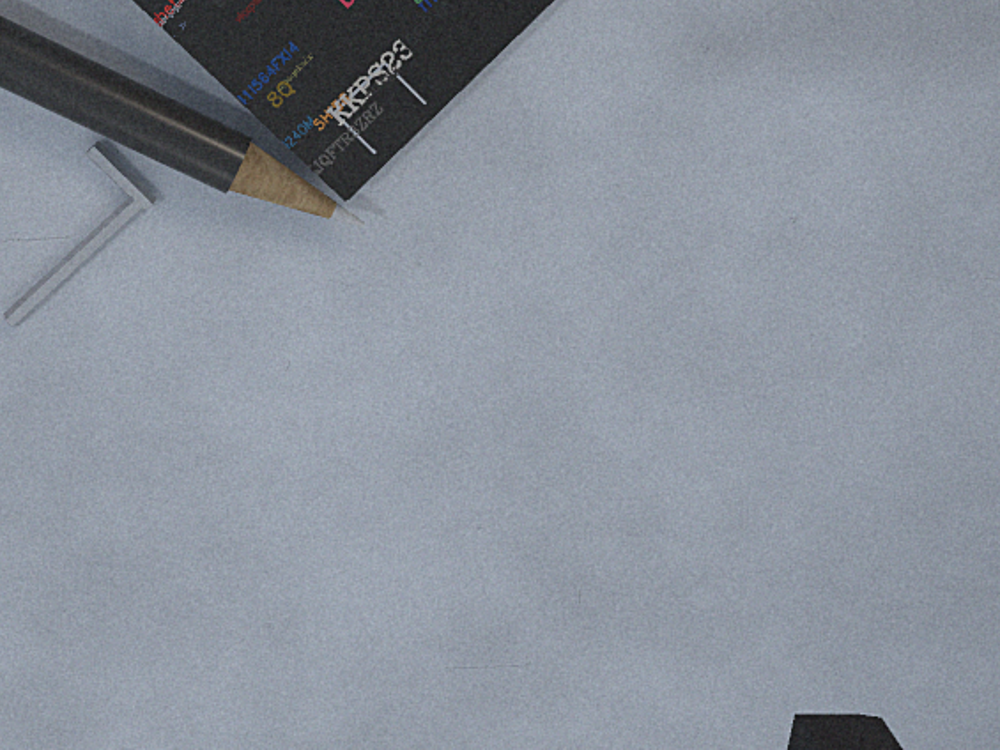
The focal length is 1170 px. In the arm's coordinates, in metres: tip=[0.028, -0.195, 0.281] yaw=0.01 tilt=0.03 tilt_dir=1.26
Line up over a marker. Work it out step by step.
Marker: pixel (27, 64)
Where the gripper would land: (294, 148)
Gap right in the image ≈ -0.059 m
Gap up in the image ≈ 0.024 m
Image right, in the arm's axes = (cos(yaw), sin(yaw)) = (cos(0.01), sin(0.01)) = (1.000, 0.010)
Image up, in the arm's axes = (-sin(yaw), cos(yaw)) = (-0.010, 1.000)
Move = gap right × image right + gap up × image up = -0.059 × (1.000, 0.010) + 0.024 × (-0.010, 1.000) = (-0.059, 0.023) m
Goal = tip + move = (0.028, -0.195) + (-0.059, 0.023) = (-0.031, -0.172) m
Length of the move = √((-0.059)² + 0.023²) = 0.063 m
Lined up before the move (within 0.02 m)? 0.063 ≥ 0.02, so no
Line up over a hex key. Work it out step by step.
Hex key: pixel (92, 241)
Where the gripper would land: (294, 148)
Gap right in the image ≈ -0.050 m
Gap up in the image ≈ -0.021 m
Image right, in the arm's axes = (cos(yaw), sin(yaw)) = (cos(0.01), sin(0.01)) = (1.000, 0.010)
Image up, in the arm's axes = (-sin(yaw), cos(yaw)) = (-0.010, 1.000)
Move = gap right × image right + gap up × image up = -0.050 × (1.000, 0.010) + (-0.021) × (-0.010, 1.000) = (-0.050, -0.022) m
Goal = tip + move = (0.028, -0.195) + (-0.050, -0.022) = (-0.022, -0.217) m
Length of the move = √((-0.050)² + (-0.022)²) = 0.055 m
Lined up before the move (within 0.02 m)? 0.055 ≥ 0.02, so no
